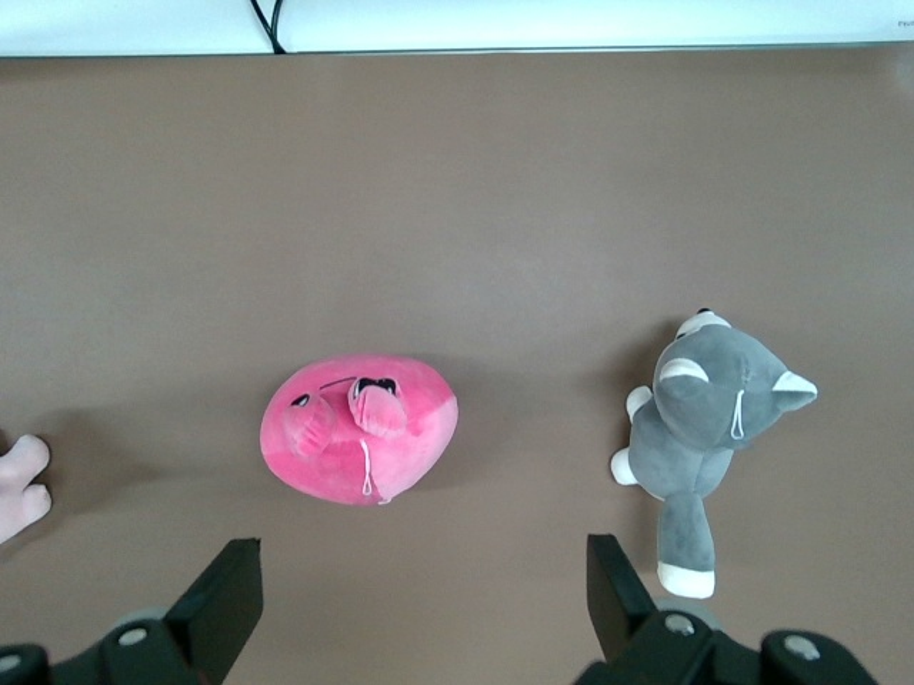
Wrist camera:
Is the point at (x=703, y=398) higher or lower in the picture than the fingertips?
Higher.
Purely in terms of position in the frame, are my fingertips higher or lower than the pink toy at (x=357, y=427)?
Lower.
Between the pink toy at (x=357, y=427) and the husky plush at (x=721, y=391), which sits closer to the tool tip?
The pink toy.
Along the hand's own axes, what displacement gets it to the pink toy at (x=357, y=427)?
Left 2.8 inches, down 1.7 inches and forward 11.5 inches.
